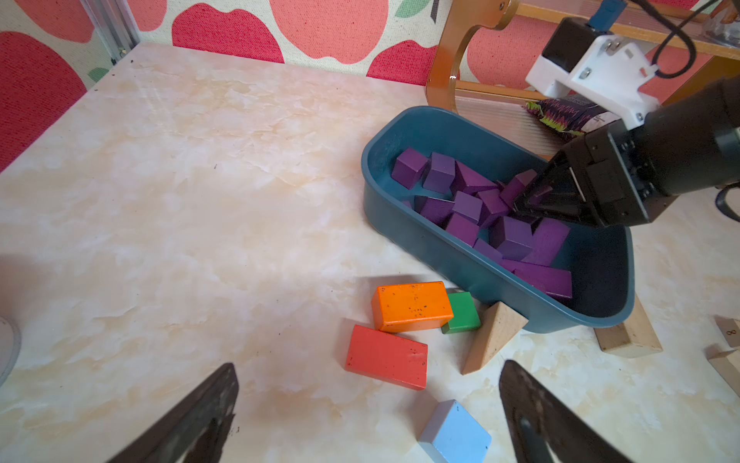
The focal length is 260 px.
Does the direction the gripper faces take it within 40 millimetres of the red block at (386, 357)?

no

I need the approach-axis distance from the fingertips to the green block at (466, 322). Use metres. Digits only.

0.10

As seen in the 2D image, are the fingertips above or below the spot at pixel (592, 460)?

above

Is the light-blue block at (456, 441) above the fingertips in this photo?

no

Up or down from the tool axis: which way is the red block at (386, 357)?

down

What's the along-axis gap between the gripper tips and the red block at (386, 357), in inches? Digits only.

3

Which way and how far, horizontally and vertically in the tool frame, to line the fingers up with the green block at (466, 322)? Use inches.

right by 3 / down by 3

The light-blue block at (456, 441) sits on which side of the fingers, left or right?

right

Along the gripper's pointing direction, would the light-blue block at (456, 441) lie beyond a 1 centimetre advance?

yes

